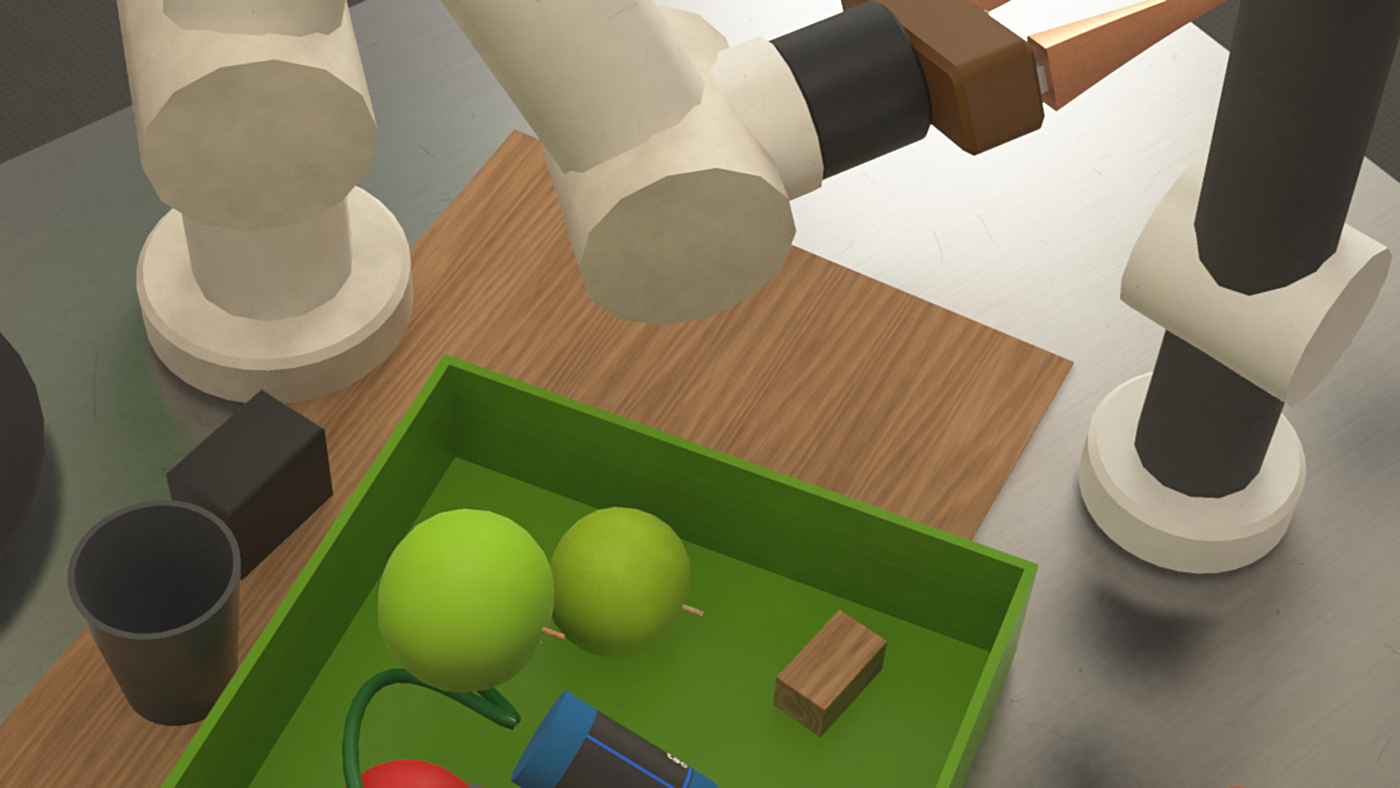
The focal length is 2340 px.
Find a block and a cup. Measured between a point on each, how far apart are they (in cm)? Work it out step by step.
Block: at (829, 673), depth ≈ 107.3 cm
Cup: at (157, 592), depth ≈ 107.9 cm
Difference across the image ≈ 31.2 cm
Depth difference = 107.9 − 107.3 = 0.6 cm
Straight-line distance = √(difference across the image² + depth difference²) = √(31.2² + 0.6²) = 31.2 cm
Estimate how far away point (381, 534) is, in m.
1.108
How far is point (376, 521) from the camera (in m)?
1.096
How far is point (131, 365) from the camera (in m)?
1.211
